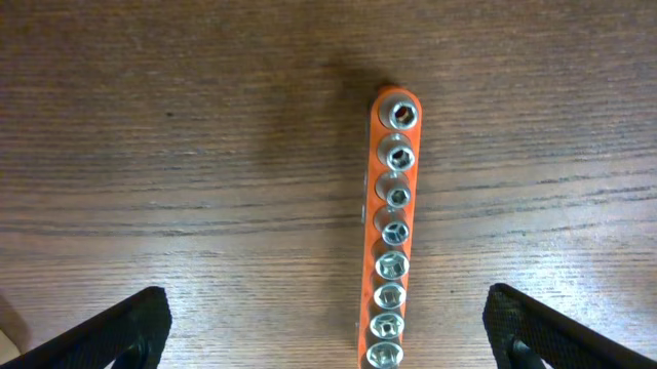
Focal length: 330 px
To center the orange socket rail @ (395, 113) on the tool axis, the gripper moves 2.1 cm to the right and 4.7 cm up.
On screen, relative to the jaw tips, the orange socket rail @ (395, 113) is higher.
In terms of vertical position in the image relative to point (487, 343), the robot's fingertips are further up.
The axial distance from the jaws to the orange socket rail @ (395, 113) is 3.1 cm.
